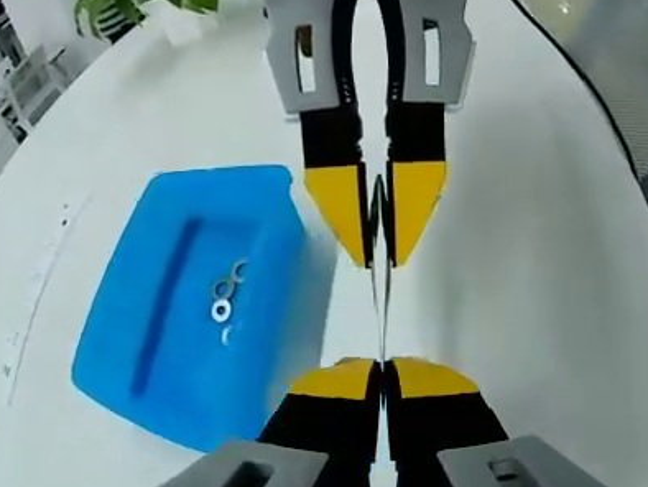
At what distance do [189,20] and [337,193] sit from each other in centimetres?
63.4

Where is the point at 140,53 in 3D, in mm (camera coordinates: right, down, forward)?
(-473, -437, 674)

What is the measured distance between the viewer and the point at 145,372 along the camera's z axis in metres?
0.211

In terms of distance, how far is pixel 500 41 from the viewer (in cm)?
33.2

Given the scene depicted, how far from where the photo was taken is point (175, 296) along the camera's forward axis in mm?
241

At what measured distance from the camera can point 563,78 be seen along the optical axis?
0.271 m

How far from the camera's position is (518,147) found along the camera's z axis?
0.237 m

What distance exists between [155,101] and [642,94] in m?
0.633

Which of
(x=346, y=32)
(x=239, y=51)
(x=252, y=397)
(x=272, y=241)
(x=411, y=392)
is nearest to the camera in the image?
(x=411, y=392)

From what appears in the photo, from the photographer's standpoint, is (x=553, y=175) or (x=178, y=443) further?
(x=553, y=175)

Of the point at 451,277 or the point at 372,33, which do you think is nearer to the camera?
the point at 451,277

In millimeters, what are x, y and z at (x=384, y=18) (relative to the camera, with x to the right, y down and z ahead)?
(21, -88, 115)

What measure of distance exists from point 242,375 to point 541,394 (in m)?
0.154

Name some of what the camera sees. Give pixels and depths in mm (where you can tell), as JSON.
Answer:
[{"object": "tweezers", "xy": [377, 293]}, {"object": "container", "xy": [162, 318], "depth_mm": 233}]

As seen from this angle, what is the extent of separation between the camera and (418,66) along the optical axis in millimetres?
111

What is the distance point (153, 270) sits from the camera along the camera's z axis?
24.2 centimetres

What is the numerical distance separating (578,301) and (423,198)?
0.421ft

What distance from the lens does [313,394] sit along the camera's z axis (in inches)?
3.39
